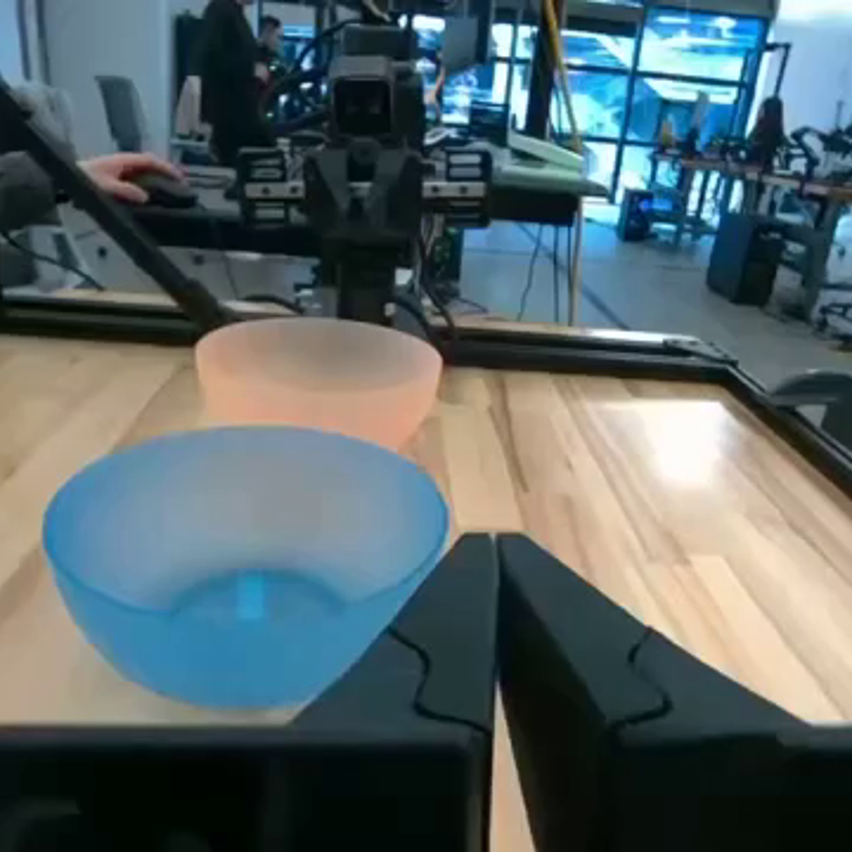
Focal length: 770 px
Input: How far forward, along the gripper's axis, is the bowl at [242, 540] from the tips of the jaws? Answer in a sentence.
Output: Measured along the approach axis, the fingertips are short of the bowl at [242, 540] by 9.6 inches.
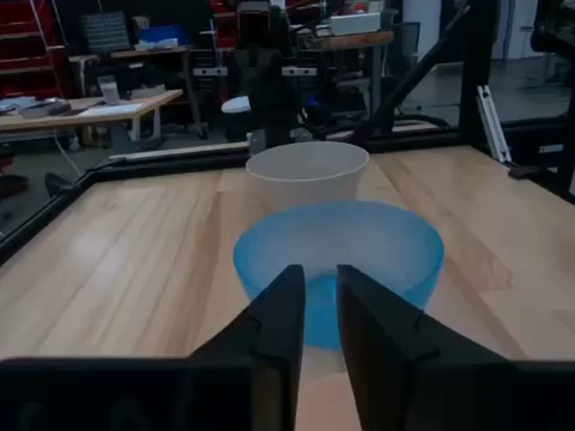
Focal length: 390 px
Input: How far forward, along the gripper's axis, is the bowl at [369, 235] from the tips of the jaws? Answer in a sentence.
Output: Measured along the approach axis, the fingertips are short of the bowl at [369, 235] by 9.7 inches.
